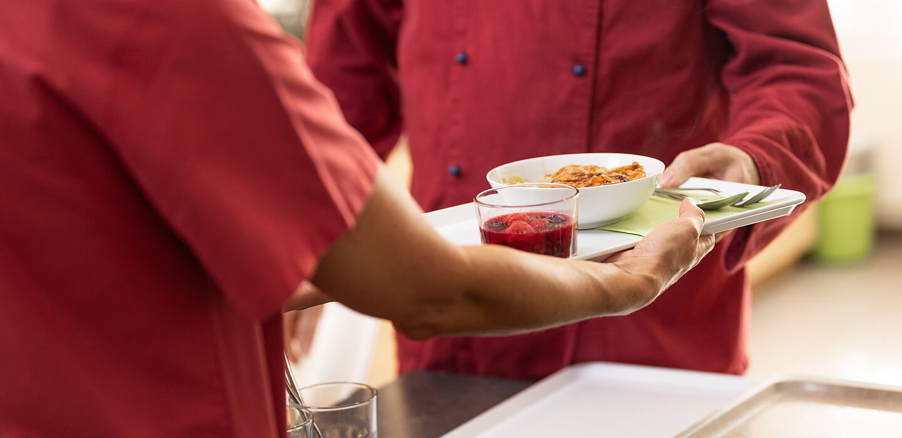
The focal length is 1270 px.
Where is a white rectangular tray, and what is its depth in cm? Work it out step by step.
Pixel: (616, 241)
Edges: (440, 233), (803, 201)
Apparent size = √((803 − 440)² + (233 − 201)²) = 364 px
Physical size ≈ 37.8 cm
Distance = focal length × physical size ÷ apparent size = 1270 × 37.8 ÷ 364 = 131.9 cm
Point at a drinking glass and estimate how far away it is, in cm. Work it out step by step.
Pixel: (530, 217)
Edges: (476, 210), (576, 223)
Apparent size = √((576 − 476)² + (223 − 210)²) = 101 px
Physical size ≈ 9.7 cm
Distance = focal length × physical size ÷ apparent size = 1270 × 9.7 ÷ 101 = 122.0 cm
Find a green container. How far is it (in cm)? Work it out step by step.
Pixel: (847, 220)
Edges: (834, 261), (861, 172)
Apparent size = √((861 − 834)² + (261 − 172)²) = 93 px
Physical size ≈ 34.0 cm
Distance = focal length × physical size ÷ apparent size = 1270 × 34.0 ÷ 93 = 464.3 cm
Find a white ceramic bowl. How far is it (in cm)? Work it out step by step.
Pixel: (596, 196)
Edges: (489, 170), (653, 190)
Apparent size = √((653 − 489)² + (190 − 170)²) = 165 px
Physical size ≈ 16.9 cm
Distance = focal length × physical size ÷ apparent size = 1270 × 16.9 ÷ 165 = 130.1 cm
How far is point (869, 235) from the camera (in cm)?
473.7
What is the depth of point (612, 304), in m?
1.131
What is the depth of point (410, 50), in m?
1.791
